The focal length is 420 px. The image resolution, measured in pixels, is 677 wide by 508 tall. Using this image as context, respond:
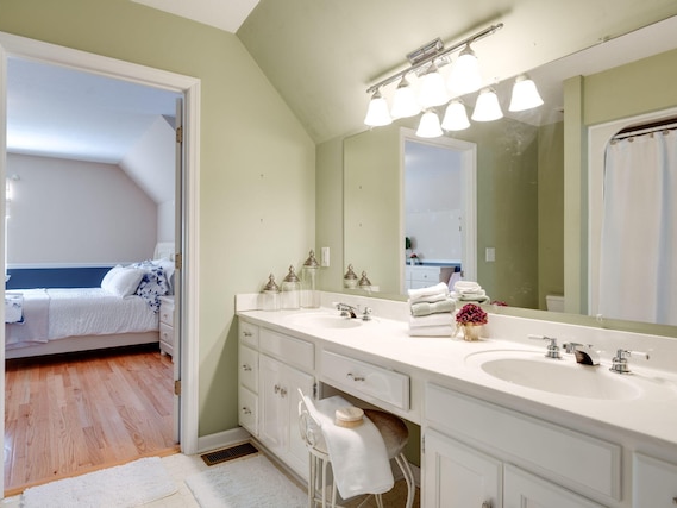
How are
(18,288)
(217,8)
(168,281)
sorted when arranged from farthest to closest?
1. (18,288)
2. (168,281)
3. (217,8)

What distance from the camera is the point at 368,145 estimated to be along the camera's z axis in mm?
2502

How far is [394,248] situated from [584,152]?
3.57 feet

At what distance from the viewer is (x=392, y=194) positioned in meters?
2.39

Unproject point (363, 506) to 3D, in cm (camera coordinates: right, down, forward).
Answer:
(11, 110, 186)

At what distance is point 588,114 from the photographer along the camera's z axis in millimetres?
1480

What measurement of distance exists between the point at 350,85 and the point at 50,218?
19.7 ft

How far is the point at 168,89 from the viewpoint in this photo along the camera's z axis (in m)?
2.37

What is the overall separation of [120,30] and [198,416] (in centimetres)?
212

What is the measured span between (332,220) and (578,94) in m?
1.57

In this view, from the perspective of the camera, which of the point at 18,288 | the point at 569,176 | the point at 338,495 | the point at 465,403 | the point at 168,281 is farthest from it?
the point at 18,288

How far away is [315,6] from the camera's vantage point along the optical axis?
6.87ft

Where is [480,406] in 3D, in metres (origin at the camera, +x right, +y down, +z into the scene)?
(0.38, 0.41, 1.14)

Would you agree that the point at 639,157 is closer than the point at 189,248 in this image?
Yes

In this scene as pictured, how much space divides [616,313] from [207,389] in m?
2.09

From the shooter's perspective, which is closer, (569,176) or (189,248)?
(569,176)

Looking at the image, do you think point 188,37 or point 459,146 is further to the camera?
point 188,37

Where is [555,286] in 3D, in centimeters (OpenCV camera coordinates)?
(81, 12, 157)

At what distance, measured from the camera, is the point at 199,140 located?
95.1 inches

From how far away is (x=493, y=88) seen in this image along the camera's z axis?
5.76 ft

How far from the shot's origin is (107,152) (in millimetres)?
6113

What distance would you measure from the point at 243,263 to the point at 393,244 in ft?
2.99

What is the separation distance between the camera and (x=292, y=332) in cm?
199
